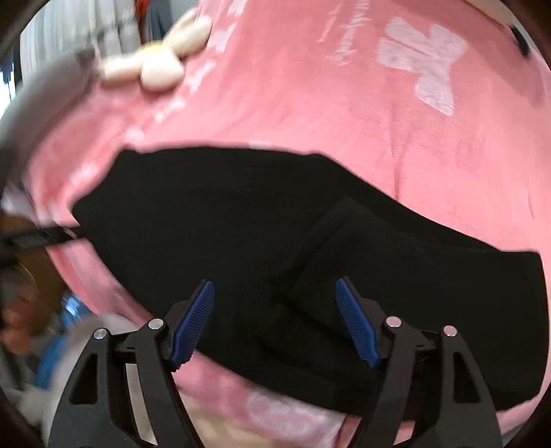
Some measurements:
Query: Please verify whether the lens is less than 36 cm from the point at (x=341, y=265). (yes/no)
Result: yes
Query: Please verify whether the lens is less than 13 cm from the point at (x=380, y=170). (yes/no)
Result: no
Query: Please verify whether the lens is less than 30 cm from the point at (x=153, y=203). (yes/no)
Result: yes
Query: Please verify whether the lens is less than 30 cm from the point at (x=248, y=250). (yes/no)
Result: yes
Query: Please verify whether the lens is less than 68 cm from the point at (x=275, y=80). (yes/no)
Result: yes
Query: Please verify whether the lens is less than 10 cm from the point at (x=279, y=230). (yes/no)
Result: no
